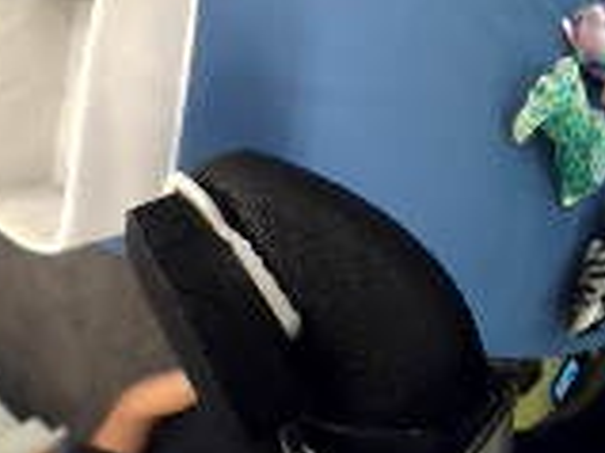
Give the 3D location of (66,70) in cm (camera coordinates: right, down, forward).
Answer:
(-31.0, -21.1, 27.9)

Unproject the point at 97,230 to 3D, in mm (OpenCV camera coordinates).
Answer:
(-175, 14, 229)

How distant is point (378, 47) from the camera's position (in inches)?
12.25

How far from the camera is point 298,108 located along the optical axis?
32.7 centimetres

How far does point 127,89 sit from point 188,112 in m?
0.120

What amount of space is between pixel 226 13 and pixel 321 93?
0.505 ft

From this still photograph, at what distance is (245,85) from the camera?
0.323 m

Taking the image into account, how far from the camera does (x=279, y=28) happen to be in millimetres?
308

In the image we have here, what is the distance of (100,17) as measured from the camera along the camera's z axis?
155 millimetres

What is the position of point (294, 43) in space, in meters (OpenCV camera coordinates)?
(0.009, -0.197, 0.312)

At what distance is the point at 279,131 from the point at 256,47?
103mm

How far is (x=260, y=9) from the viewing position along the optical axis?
30.3cm

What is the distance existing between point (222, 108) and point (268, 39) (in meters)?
0.098

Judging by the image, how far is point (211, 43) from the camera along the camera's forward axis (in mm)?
312

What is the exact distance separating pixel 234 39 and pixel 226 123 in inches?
4.12

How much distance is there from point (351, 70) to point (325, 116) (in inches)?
2.26

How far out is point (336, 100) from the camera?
32.4 centimetres

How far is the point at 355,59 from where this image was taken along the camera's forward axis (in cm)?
31.5
